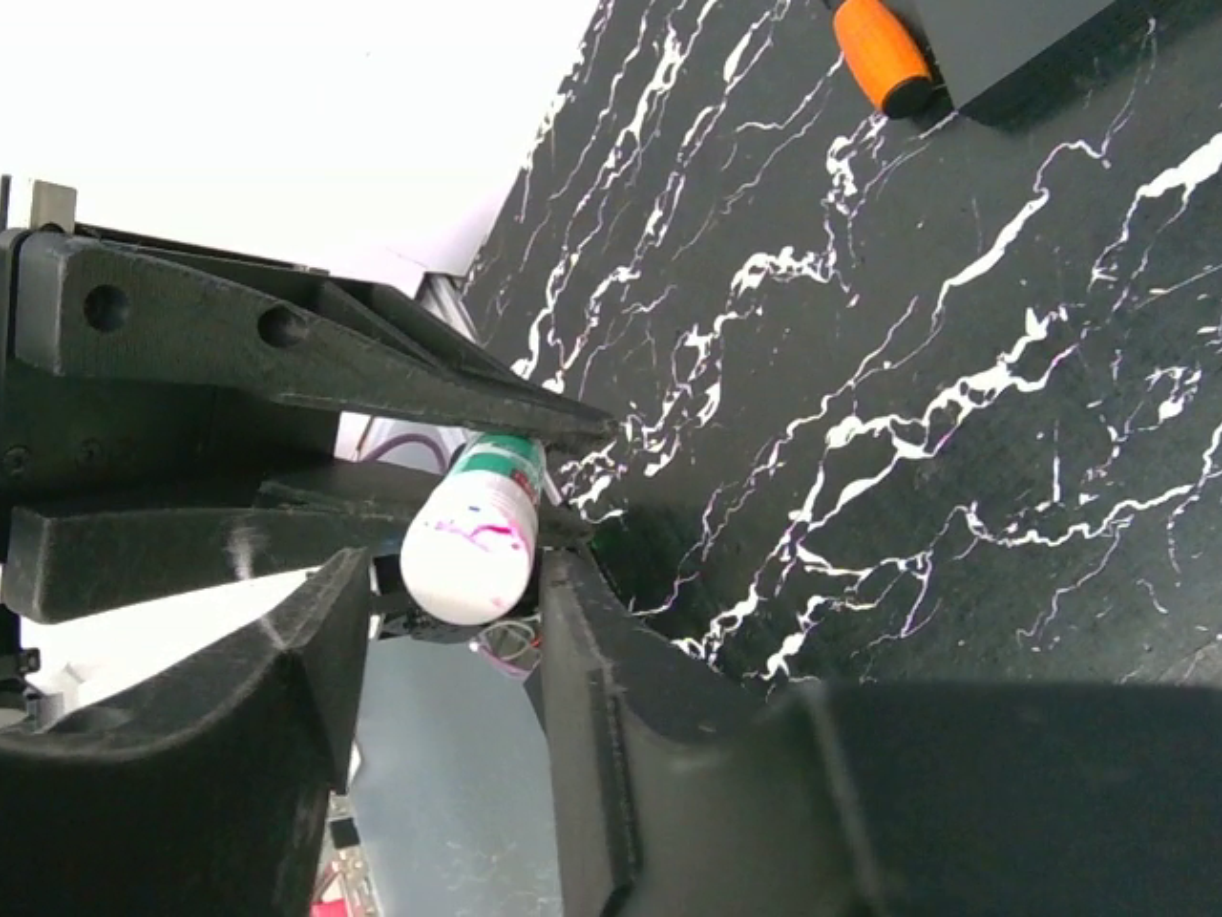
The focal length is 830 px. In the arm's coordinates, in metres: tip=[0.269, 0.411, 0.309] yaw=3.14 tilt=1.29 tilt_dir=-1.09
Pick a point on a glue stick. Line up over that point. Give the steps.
Glue stick: at (472, 530)
Spot straight below the gripper: (1131, 569)
Error right in the image ≈ 0.024 m (measured in the arm's xy plane; from this camera angle, the point appears left of the landing spot)
Error up in the image ≈ 0.004 m
Image right, in the arm's axes = (cos(yaw), sin(yaw)) = (cos(3.14), sin(3.14)) = (-1.000, 0.002)
Image up, in the arm's axes = (-sin(yaw), cos(yaw)) = (-0.002, -1.000)
Move = error right × image right + error up × image up = 0.024 × (-1.000, 0.002) + 0.004 × (-0.002, -1.000) = (-0.024, -0.004) m
New position = tip + move = (0.269, 0.411) + (-0.024, -0.004) = (0.245, 0.407) m
Length of the move = √((-0.024)² + (-0.004)²) = 0.024 m
Lined up to begin with (within 0.02 m)? 0.024 ≥ 0.02, so no
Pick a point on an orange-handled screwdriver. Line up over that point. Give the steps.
Orange-handled screwdriver: at (883, 56)
Spot straight below the gripper: (1131, 569)
Error right in the image ≈ -0.057 m
Error up in the image ≈ 0.226 m
Image right, in the arm's axes = (cos(yaw), sin(yaw)) = (cos(3.14), sin(3.14)) = (-1.000, 0.002)
Image up, in the arm's axes = (-sin(yaw), cos(yaw)) = (-0.002, -1.000)
Move = error right × image right + error up × image up = -0.057 × (-1.000, 0.002) + 0.226 × (-0.002, -1.000) = (0.057, -0.226) m
New position = tip + move = (0.269, 0.411) + (0.057, -0.226) = (0.326, 0.185) m
Length of the move = √(0.057² + (-0.226)²) = 0.233 m
Lined up to begin with (within 0.02 m)? 0.233 ≥ 0.02, so no
